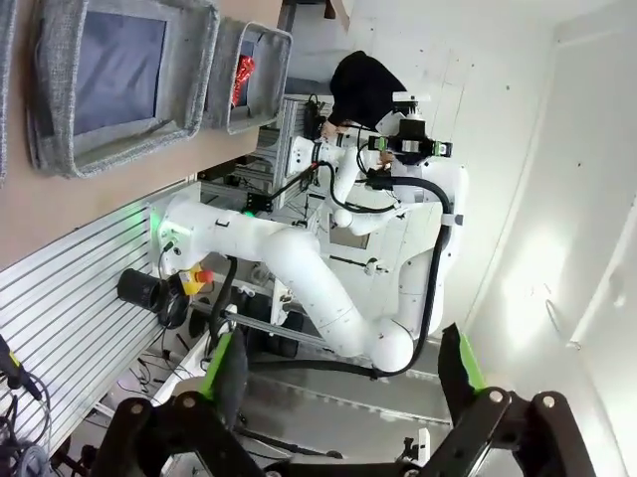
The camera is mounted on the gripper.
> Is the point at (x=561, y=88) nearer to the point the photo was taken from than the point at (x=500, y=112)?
Yes
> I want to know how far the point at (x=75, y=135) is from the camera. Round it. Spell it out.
Thirty-six centimetres
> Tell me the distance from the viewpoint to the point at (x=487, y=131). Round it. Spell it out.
Three hundred fifteen centimetres
